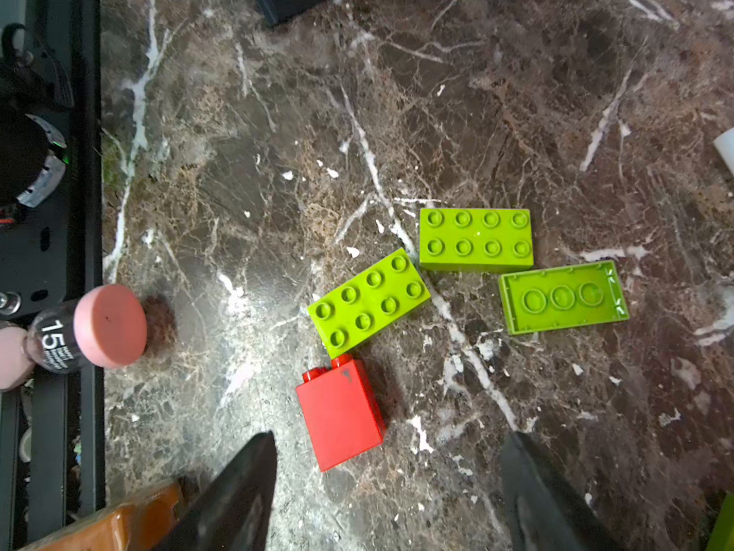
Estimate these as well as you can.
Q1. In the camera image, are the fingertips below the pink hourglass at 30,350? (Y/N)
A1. Y

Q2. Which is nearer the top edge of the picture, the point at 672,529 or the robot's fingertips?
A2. the robot's fingertips

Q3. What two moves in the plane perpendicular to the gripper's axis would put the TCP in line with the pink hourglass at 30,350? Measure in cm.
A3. left: 18.3 centimetres and down: 3.5 centimetres

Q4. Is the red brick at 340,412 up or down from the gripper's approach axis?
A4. down

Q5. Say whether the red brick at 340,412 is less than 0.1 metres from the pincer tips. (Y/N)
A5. Y

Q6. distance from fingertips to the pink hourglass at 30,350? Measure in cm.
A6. 20.2 centimetres

